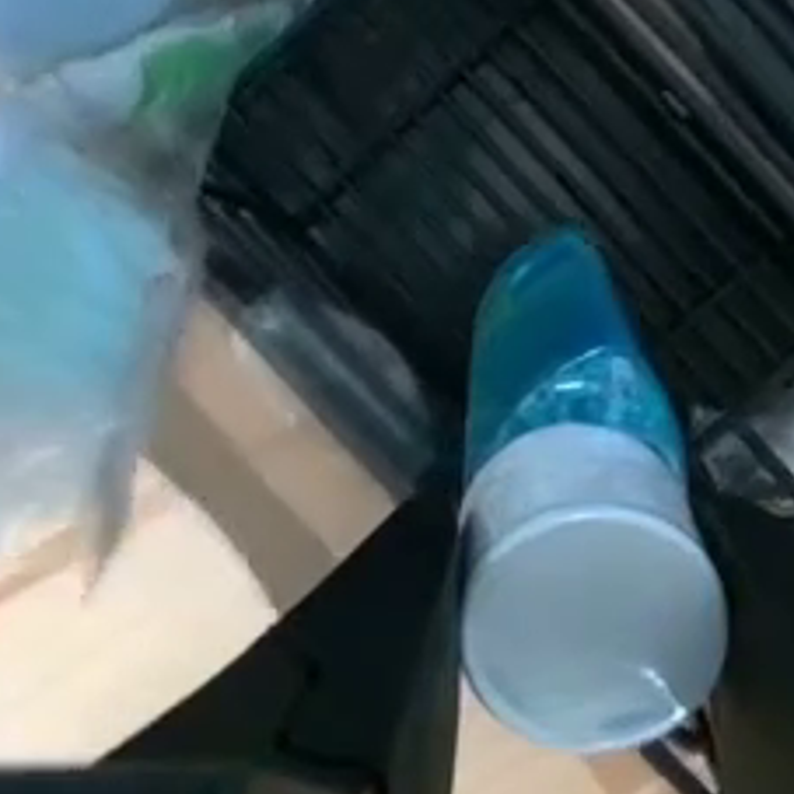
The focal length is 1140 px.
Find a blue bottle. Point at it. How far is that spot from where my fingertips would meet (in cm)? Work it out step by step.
Where the fingertips would meet: pixel (582, 539), depth: about 10.9 cm
Blue bottle: pixel (557, 414), depth: about 11.1 cm
Forward = object depth - fingertip depth = 11.1 - 10.9 = 0.2 cm
Right of the fingertips: about -0.2 cm
Down from the fingertips: about -1.2 cm
Straight-line distance = sqrt(forward^2 + right^2 + down^2) = sqrt(0.2^2 + (-0.2)^2 + (-1.2)^2) = 1.2 cm
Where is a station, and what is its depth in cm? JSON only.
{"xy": [508, 99], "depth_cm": 23.6}
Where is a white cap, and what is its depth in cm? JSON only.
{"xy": [585, 631], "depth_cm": 9.2}
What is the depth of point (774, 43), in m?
0.221
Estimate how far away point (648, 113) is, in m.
0.234
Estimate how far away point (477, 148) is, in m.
0.237
